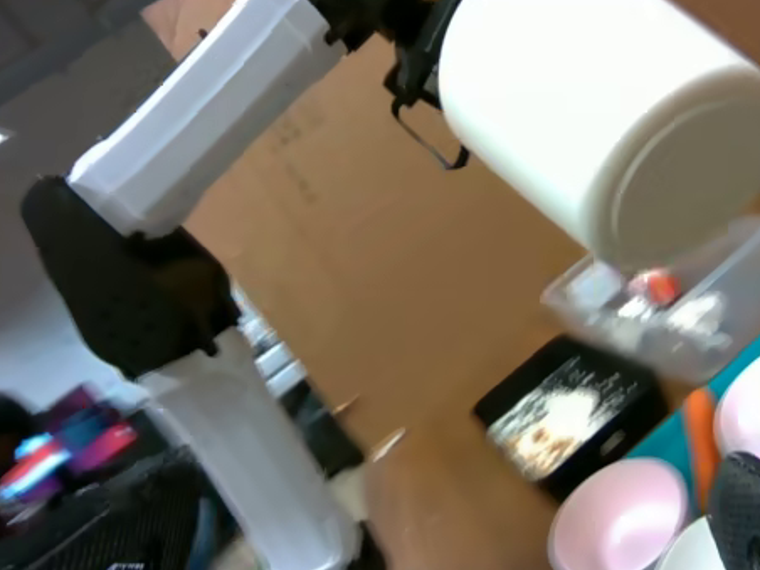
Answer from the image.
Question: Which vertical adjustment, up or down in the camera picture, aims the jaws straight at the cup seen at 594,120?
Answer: up

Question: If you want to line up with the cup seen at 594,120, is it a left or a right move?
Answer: right

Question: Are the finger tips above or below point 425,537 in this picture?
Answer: above

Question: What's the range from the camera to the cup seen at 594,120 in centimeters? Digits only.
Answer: 13.4

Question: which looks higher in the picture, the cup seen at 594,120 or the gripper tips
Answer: the cup seen at 594,120

